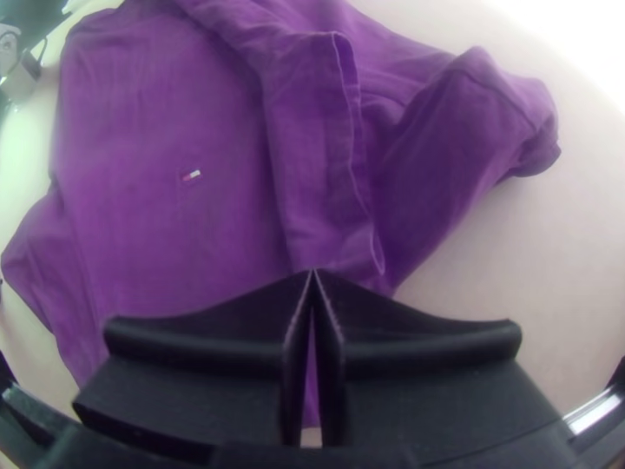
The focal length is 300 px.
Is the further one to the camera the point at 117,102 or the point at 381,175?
the point at 117,102

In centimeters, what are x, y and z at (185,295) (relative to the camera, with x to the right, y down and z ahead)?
(-6.9, 3.5, 15.0)

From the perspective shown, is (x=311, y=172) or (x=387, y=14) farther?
(x=387, y=14)

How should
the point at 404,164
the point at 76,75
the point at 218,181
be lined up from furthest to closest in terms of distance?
the point at 76,75 → the point at 218,181 → the point at 404,164

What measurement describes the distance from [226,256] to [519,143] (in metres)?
0.155

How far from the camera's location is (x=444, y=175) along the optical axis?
0.393 ft

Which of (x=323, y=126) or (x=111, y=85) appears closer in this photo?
(x=323, y=126)

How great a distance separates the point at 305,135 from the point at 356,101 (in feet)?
0.113

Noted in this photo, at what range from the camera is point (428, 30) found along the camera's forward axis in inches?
8.28

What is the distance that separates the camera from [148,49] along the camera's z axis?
0.752 feet

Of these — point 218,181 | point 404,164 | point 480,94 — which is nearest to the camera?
point 480,94

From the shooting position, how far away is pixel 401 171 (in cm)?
13.3

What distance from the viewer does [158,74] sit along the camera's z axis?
218 mm

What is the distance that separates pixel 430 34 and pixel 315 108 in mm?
163

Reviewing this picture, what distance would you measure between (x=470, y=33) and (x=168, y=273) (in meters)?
0.319

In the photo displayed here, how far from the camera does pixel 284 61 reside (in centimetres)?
15.9

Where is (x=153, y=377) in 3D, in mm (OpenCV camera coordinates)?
(-24, 23, 37)

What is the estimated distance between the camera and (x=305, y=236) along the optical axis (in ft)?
0.443

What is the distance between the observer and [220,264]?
0.505ft

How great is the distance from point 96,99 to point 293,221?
24.9cm

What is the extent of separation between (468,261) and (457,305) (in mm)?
25

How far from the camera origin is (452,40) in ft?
0.673

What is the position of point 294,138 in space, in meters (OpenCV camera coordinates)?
(-0.009, -0.050, 0.152)
